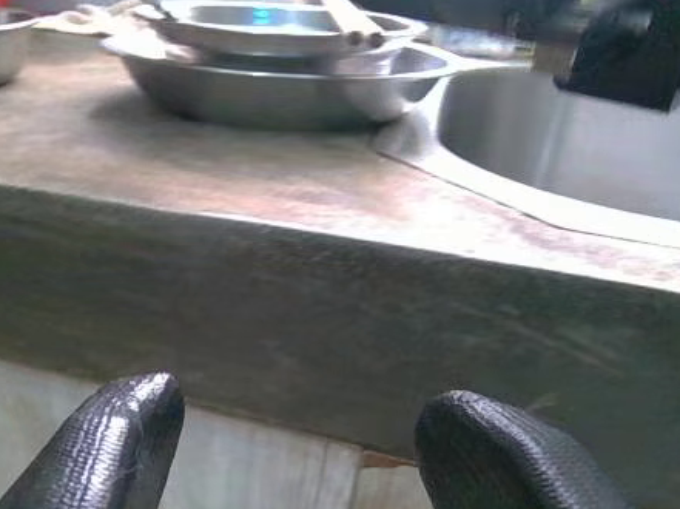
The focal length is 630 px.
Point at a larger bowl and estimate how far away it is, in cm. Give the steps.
Pixel: (188, 88)
Endpoints: (133, 77), (429, 90)
Apparent span = √((429 - 133)² + (90 - 77)²) = 296 px
Physical span ≈ 14.4 cm
Distance from the camera = focal length · physical span / apparent span = 630 · 14.4 / 296 = 30.6 cm
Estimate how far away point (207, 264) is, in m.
0.21
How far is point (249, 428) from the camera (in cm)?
26.5
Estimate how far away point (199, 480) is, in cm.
29.3
